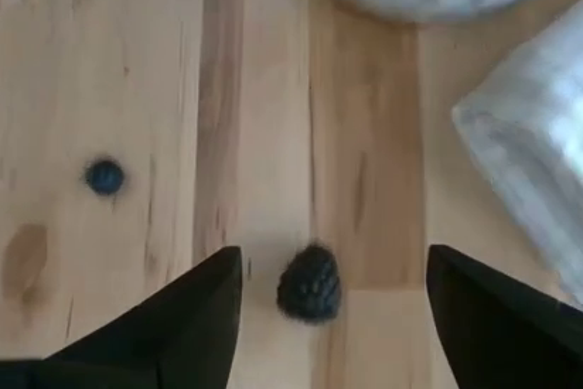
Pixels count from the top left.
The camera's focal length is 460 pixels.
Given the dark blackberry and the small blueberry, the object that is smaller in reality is the small blueberry.
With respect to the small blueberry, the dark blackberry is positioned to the right in the frame.
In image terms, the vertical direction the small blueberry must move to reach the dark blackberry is down.
